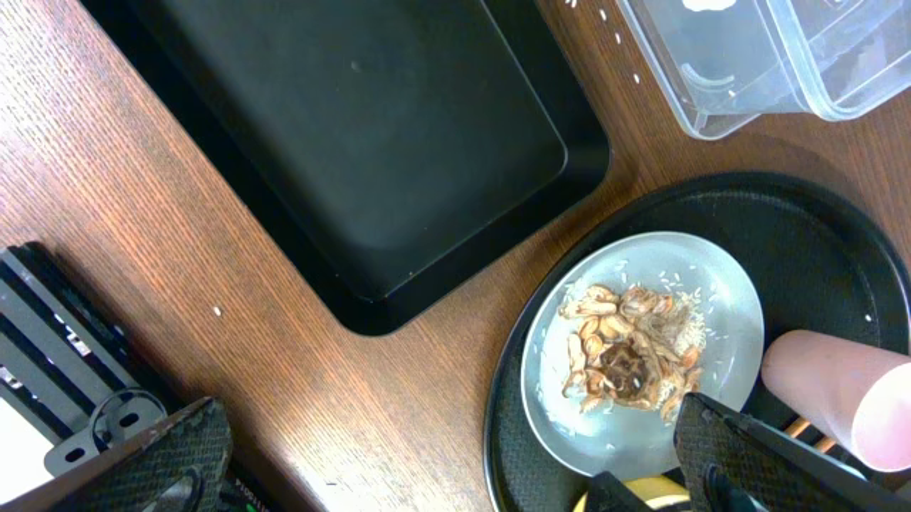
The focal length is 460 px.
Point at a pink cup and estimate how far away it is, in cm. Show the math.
Position in the image: (840, 379)
Opposite edges: (831, 436), (855, 343)
Size in pixels = √((855 - 831)² + (436 - 343)²) = 96 px
Real size ≈ 6.6 cm
Depth = focal length · real size / size in pixels = 460 · 6.6 / 96 = 31.6 cm
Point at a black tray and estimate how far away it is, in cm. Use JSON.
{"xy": [802, 239], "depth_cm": 35.2}
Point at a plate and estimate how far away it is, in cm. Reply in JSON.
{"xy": [615, 440], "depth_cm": 35.3}
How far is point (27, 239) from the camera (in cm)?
26.0
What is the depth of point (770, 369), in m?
0.359
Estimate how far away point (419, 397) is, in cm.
32.3
